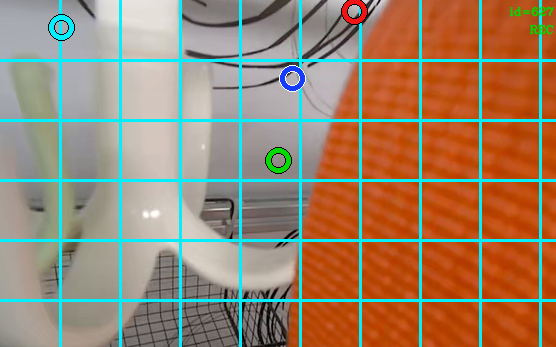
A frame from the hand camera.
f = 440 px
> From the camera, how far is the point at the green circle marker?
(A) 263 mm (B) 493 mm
B
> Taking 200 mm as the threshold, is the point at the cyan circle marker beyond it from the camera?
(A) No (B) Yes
B
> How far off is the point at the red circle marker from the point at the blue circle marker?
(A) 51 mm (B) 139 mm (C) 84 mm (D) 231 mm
C
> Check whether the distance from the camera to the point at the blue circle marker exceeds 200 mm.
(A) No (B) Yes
B
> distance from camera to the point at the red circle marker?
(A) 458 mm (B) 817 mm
A
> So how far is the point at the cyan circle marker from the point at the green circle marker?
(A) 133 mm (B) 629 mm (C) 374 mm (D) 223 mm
D
